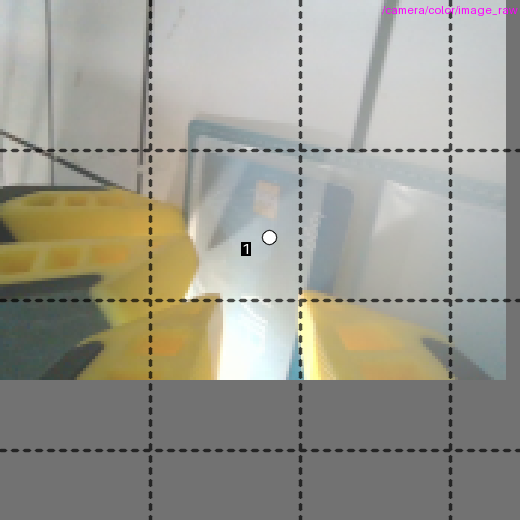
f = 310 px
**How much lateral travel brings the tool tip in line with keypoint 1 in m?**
right: 0.003 metres

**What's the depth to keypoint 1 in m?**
0.100 metres

